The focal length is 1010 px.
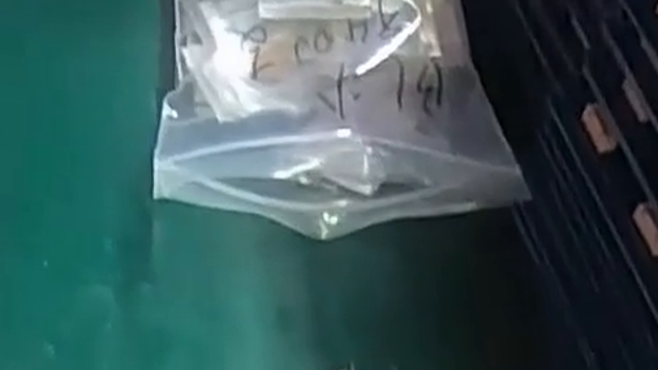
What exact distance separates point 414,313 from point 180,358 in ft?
0.289

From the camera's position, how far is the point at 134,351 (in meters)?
0.364

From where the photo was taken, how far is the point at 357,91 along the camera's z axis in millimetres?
391

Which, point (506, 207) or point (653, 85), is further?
point (506, 207)

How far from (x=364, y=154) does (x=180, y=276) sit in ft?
0.274

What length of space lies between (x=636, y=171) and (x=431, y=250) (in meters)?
0.091

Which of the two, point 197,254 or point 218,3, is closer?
point 197,254

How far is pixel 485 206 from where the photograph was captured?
1.301 ft

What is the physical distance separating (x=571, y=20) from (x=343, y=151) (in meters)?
0.106

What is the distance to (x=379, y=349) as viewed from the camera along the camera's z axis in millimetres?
372

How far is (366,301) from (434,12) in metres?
0.135

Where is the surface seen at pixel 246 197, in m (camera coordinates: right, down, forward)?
(-0.032, 0.005, 0.390)

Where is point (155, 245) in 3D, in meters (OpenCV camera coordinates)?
(-0.067, 0.024, 0.392)

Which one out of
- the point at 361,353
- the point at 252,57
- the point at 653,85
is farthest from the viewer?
the point at 252,57

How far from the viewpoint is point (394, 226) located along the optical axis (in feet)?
1.288

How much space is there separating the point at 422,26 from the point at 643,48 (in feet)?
0.374

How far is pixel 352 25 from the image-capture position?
420 millimetres

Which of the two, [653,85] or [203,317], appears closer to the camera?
[653,85]

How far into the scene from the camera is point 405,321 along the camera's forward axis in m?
0.377

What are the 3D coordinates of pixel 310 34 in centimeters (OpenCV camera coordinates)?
(-0.8, -6.3, 41.6)

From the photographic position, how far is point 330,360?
370mm

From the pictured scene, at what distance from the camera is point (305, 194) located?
1.315 ft

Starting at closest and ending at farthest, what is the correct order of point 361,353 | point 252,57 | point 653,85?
point 653,85, point 361,353, point 252,57
